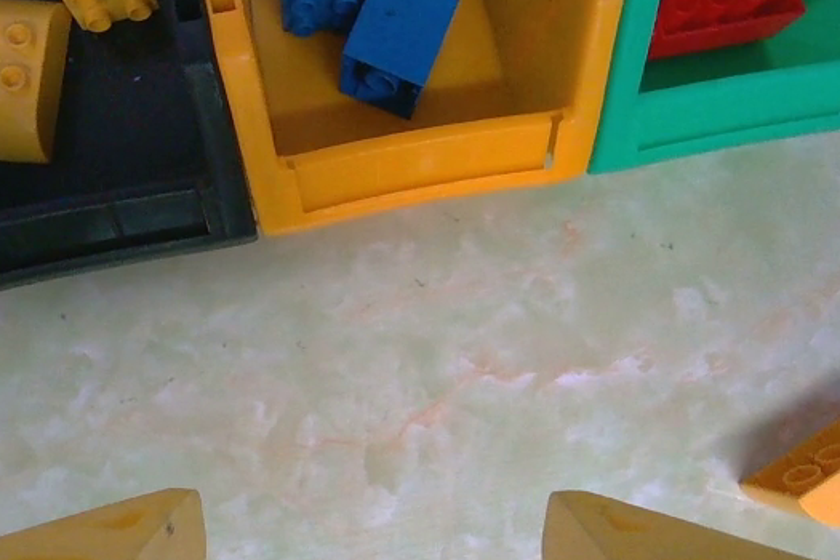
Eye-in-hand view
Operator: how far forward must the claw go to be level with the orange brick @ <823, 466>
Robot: Close to 10.3 centimeters.
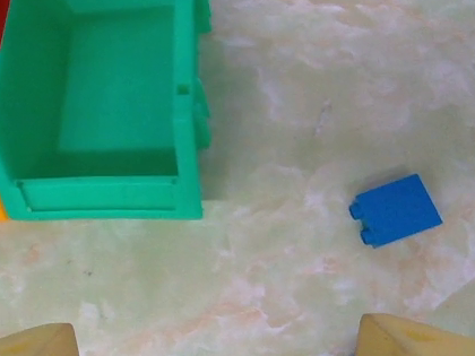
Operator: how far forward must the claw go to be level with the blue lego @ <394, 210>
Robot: Close to 14.9 centimeters.
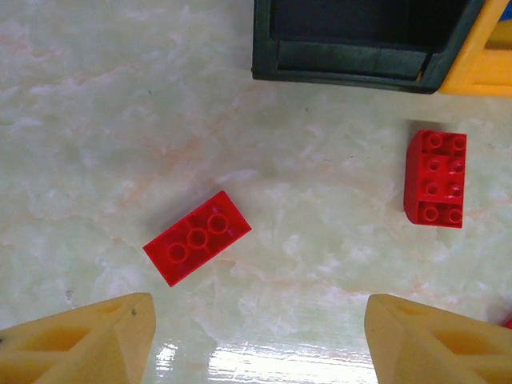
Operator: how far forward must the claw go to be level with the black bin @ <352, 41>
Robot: Close to 13.9 centimeters.
